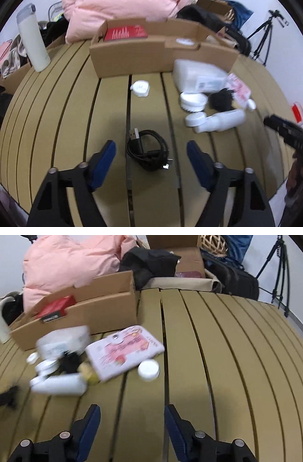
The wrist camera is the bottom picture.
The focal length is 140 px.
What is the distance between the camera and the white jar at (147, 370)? Around 19.0 centimetres.
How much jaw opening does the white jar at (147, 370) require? Around 3.0 centimetres.
